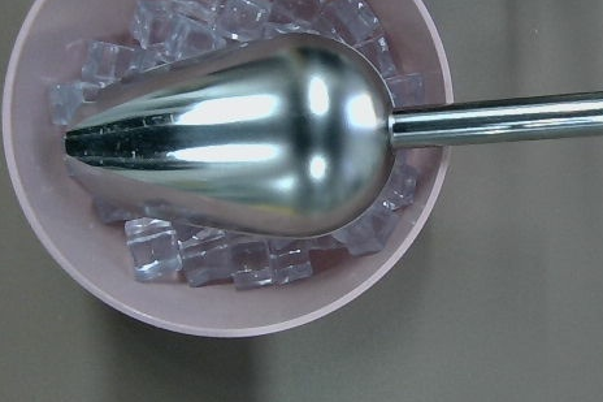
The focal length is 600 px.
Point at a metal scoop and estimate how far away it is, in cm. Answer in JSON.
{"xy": [270, 137], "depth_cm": 25.8}
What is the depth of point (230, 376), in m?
0.357
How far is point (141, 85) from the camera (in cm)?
28.3
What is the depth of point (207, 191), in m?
0.269
